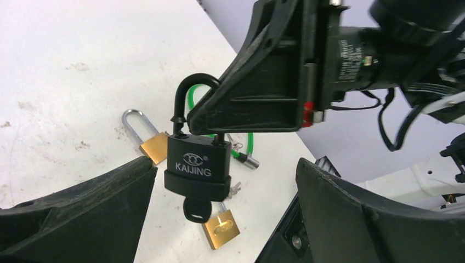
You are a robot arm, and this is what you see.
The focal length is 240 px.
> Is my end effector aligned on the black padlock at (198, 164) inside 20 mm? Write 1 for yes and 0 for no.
0
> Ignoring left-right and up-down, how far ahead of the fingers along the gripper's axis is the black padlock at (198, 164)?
0.017 m
